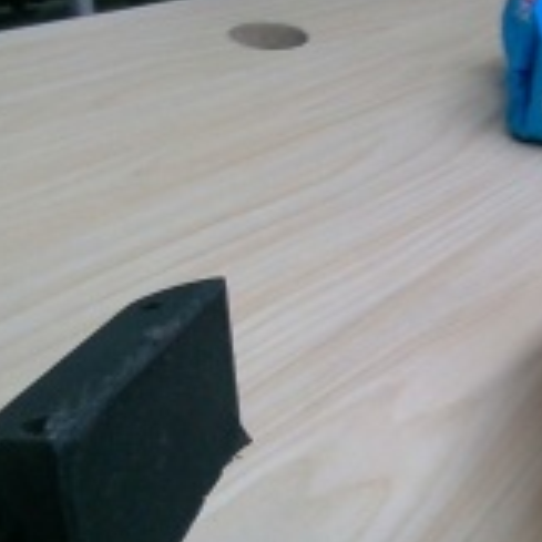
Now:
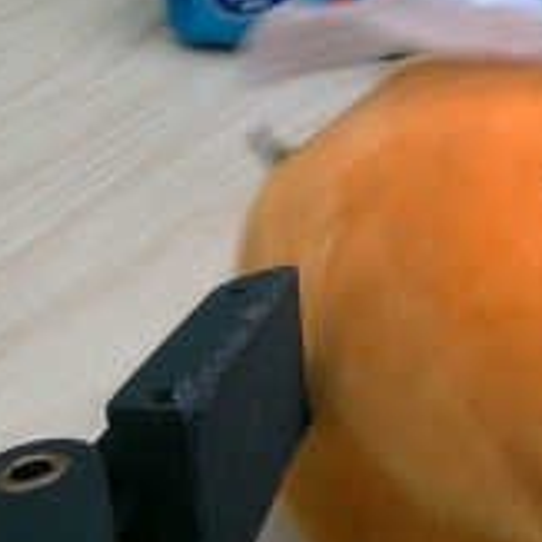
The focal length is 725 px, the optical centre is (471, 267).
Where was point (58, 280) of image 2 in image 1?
[438, 311]
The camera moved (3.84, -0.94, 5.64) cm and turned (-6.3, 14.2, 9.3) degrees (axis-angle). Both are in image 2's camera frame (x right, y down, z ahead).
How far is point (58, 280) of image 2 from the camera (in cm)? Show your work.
Match in image 1: (438, 311)
Lens distortion: small
Without the rotation = (438, 311) rotated by (6.3, -14.2, -9.3) degrees = (254, 251)
Shift in x = 254 - 58 = 196 px
Pixels from centre = 254 - 471 = -217 px
Depth = (focal length * move right - pixels from centre * move ahead) / shift = (725 * 3.84 - (-217) * 5.64) / 196 = (2784 - (-1223.88)) / 196 = 4007.88 / 196 = 20.4 cm
